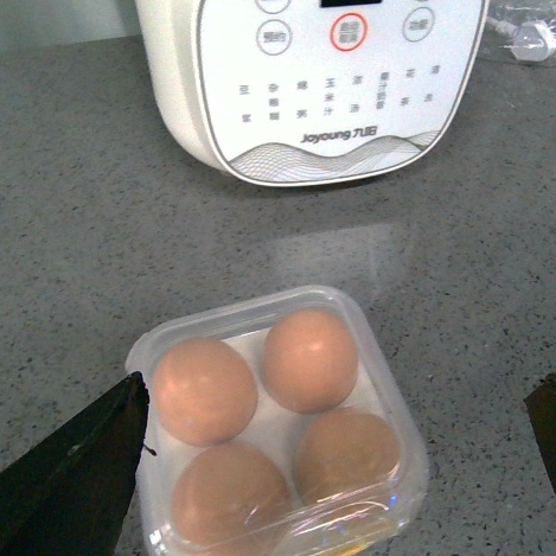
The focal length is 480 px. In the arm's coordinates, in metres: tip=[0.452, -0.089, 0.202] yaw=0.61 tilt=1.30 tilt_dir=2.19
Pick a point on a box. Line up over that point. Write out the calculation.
Box: at (320, 534)
Spot straight below the gripper: (329, 518)
Offset right in the image ~ -0.003 m
Offset up in the image ~ -0.002 m
Image right, in the arm's axes = (cos(yaw), sin(yaw)) = (cos(0.61), sin(0.61)) = (0.820, 0.573)
Image up, in the arm's axes = (-sin(yaw), cos(yaw)) = (-0.573, 0.820)
Move = offset right * image right + offset up * image up = -0.003 * (0.820, 0.573) + (-0.002) * (-0.573, 0.820) = (-0.001, -0.003) m
New position = tip + move = (0.452, -0.089) + (-0.001, -0.003) = (0.451, -0.092) m
Distance to move = sqrt((-0.001)**2 + (-0.003)**2) = 0.003 m
Lined up before the move (within 0.02 m)? 0.003 < 0.02, so yes
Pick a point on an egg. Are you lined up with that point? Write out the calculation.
Egg: at (204, 384)
Spot straight below the gripper: (329, 518)
Offset right in the image ~ -0.043 m
Offset up in the image ~ 0.041 m
Image right, in the arm's axes = (cos(yaw), sin(yaw)) = (cos(0.61), sin(0.61)) = (0.820, 0.573)
Image up, in the arm's axes = (-sin(yaw), cos(yaw)) = (-0.573, 0.820)
Move = offset right * image right + offset up * image up = -0.043 * (0.820, 0.573) + 0.041 * (-0.573, 0.820) = (-0.059, 0.009) m
New position = tip + move = (0.452, -0.089) + (-0.059, 0.009) = (0.393, -0.080) m
Distance to move = sqrt((-0.059)**2 + 0.009**2) = 0.060 m
Lined up (within 0.02 m)? 0.060 >= 0.02, so no
